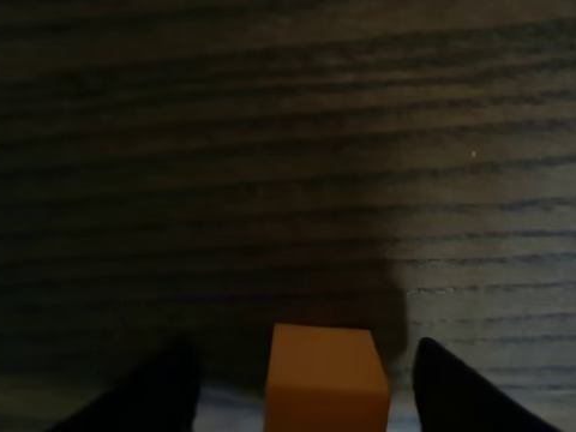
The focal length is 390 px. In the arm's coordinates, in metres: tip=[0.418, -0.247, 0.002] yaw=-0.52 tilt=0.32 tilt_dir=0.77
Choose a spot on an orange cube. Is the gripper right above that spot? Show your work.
Orange cube: at (328, 395)
Where the gripper would land: (303, 360)
Gap right in the image ≈ 0.004 m
Gap up in the image ≈ 0.003 m
Image right, in the arm's axes = (cos(yaw), sin(yaw)) = (cos(-0.52), sin(-0.52)) = (0.868, -0.497)
Image up, in the arm's axes = (-sin(yaw), cos(yaw)) = (0.497, 0.868)
Move = gap right × image right + gap up × image up = 0.004 × (0.868, -0.497) + 0.003 × (0.497, 0.868) = (0.005, 0.001) m
New position = tip + move = (0.418, -0.247) + (0.005, 0.001) = (0.423, -0.246) m
Distance to move = √(0.005² + 0.001²) = 0.005 m
Lined up (within 0.02 m)? 0.005 < 0.02, so yes
